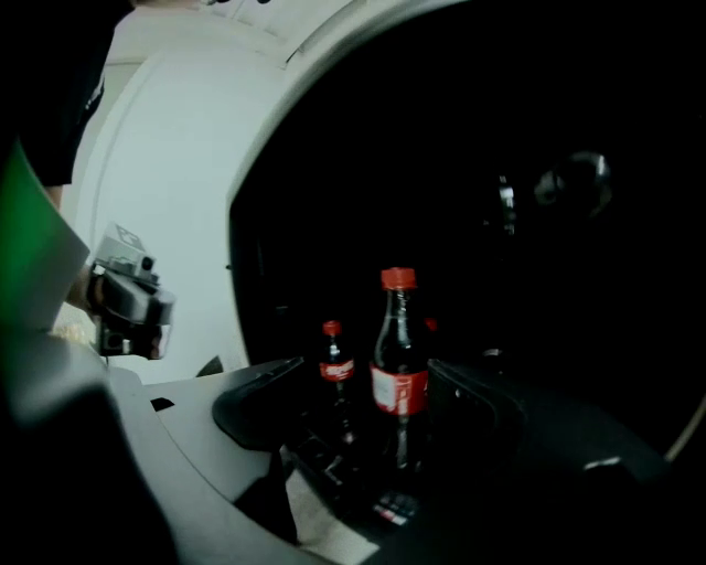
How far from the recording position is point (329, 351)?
0.255 m

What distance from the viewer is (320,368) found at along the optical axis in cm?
25.4

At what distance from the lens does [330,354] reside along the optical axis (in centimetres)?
25.4

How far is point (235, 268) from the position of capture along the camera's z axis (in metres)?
0.192

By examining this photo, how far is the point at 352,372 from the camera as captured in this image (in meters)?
0.258
